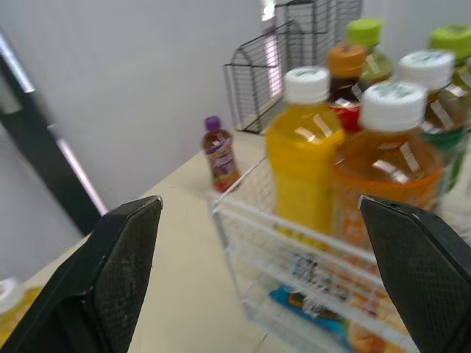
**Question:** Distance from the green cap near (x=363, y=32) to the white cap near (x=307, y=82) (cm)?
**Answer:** 12.0

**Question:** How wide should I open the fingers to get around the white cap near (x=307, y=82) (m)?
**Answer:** 0.029

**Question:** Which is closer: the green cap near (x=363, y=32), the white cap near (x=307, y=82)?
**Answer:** white cap

